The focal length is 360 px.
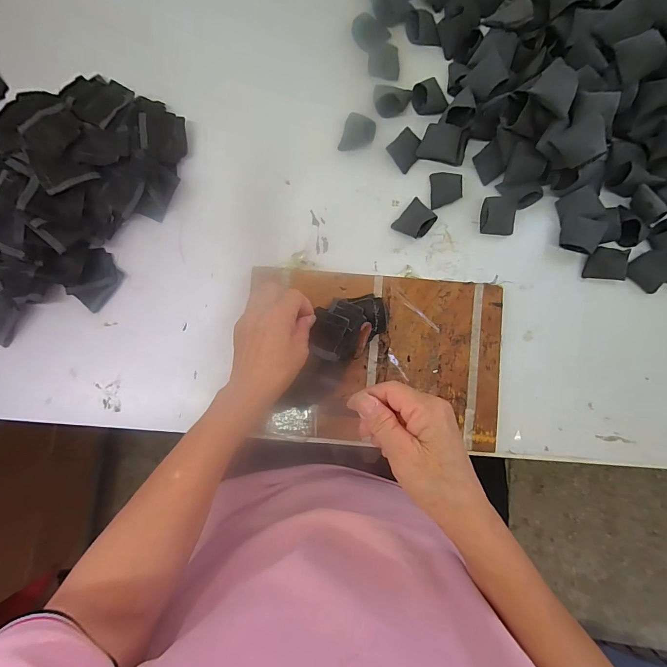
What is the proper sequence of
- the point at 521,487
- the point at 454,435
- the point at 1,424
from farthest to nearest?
the point at 521,487 → the point at 1,424 → the point at 454,435

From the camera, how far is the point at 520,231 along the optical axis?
15.82 inches

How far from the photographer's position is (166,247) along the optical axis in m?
0.407

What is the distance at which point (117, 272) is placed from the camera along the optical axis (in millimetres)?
402

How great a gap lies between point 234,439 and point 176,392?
12.8 cm

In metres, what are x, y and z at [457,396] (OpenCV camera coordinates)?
(0.131, 0.066, 0.379)

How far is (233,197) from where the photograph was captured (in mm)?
408

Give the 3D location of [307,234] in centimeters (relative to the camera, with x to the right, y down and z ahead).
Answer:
(-2.9, -11.2, 40.6)

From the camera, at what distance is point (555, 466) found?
3.631 feet

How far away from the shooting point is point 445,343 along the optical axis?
1.255ft

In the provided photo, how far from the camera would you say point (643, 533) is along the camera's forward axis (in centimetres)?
108.5

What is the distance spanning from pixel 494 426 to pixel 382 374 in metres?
0.128

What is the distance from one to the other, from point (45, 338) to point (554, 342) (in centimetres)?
55.9

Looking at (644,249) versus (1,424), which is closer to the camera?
(644,249)

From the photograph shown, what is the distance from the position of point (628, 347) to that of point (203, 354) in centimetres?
47.2

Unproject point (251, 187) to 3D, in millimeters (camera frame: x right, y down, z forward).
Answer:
(-93, -167, 410)

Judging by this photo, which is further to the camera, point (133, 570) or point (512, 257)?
point (512, 257)

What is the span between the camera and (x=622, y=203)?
0.403 metres

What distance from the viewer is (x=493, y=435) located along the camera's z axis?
0.374 meters

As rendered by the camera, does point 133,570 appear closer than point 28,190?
Yes

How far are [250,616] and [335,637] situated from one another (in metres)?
0.055

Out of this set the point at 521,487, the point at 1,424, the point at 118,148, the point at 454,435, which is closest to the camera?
the point at 454,435

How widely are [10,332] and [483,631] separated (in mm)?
514
